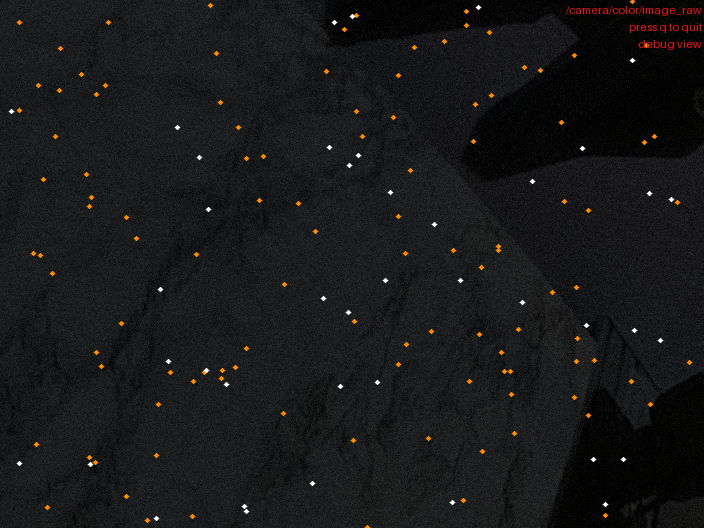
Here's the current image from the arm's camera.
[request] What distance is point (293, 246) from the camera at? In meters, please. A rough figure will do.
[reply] 0.43 m
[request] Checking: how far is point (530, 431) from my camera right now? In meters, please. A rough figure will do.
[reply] 0.49 m
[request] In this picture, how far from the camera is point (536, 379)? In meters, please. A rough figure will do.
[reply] 0.53 m
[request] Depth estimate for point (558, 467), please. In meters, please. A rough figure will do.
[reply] 0.50 m
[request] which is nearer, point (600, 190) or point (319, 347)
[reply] point (319, 347)
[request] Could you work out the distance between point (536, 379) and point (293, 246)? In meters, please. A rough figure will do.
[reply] 0.25 m
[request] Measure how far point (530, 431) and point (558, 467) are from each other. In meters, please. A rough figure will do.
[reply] 0.04 m
